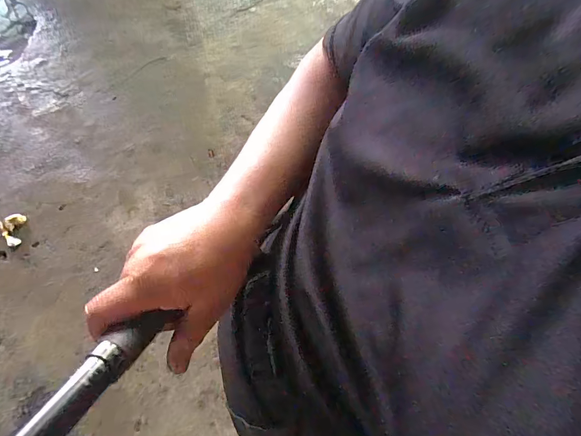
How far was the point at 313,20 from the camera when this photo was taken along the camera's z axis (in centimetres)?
203.5

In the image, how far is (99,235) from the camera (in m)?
1.404

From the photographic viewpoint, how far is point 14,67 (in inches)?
66.27

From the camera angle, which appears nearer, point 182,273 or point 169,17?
point 182,273

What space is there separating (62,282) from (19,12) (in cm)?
143.4

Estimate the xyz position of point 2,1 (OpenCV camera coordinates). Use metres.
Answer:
(-1.509, -1.133, 1.808)

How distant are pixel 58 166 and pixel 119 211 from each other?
1.220ft

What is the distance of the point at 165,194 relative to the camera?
1525 mm

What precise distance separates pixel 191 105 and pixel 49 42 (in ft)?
2.679

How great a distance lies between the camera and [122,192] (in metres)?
1.506

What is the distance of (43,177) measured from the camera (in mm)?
1486

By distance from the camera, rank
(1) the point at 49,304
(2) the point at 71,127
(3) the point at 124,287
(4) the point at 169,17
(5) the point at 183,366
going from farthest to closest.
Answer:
(4) the point at 169,17, (2) the point at 71,127, (1) the point at 49,304, (5) the point at 183,366, (3) the point at 124,287

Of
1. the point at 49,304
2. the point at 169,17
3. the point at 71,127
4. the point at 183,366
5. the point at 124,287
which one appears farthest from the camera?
the point at 169,17

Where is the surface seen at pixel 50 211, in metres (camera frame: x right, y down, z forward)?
(-0.994, -0.029, 1.439)

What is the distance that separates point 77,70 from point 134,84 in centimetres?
28.6

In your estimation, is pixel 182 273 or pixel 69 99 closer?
pixel 182 273

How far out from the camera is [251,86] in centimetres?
176.1

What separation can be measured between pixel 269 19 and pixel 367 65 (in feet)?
6.561

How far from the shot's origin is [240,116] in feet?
5.631

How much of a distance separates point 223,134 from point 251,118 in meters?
0.160

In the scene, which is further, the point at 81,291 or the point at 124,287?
the point at 81,291

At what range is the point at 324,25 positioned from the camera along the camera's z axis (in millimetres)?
2024

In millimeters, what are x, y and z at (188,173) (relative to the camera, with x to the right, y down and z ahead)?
(-455, -199, 1591)
